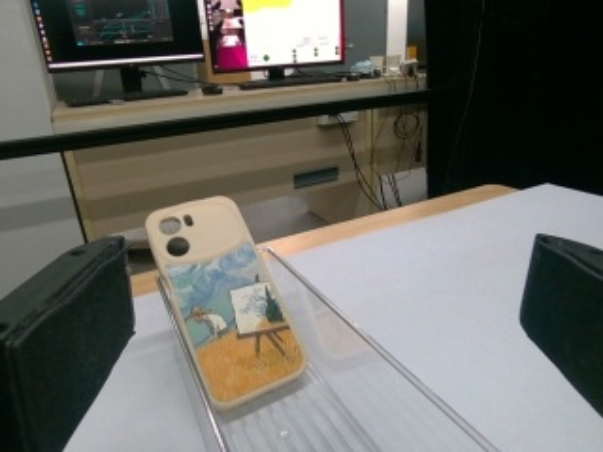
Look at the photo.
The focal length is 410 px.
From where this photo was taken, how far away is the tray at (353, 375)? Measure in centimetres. 31.3
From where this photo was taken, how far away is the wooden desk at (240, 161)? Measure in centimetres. 154.8
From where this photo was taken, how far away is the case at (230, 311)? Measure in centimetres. 30.8
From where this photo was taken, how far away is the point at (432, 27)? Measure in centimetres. 144.4
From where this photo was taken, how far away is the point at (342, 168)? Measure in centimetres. 177.2
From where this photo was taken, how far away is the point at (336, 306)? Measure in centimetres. 40.0
